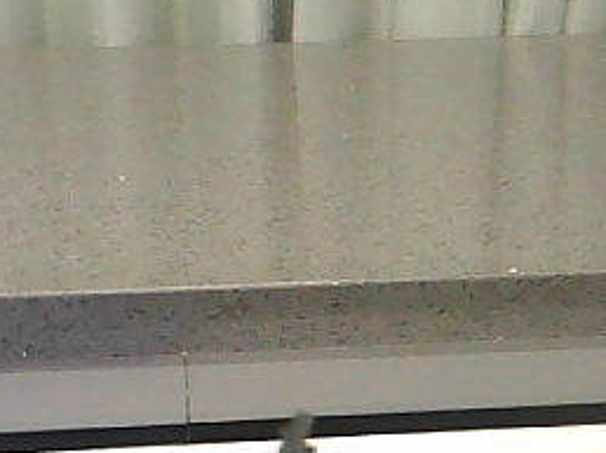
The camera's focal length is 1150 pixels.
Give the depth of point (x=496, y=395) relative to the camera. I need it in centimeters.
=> 62.7
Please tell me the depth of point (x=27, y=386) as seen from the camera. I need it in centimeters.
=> 59.4
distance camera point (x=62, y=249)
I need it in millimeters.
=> 628
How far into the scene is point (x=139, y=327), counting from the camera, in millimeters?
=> 587
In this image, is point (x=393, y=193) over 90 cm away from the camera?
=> No
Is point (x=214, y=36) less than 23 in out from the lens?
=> No
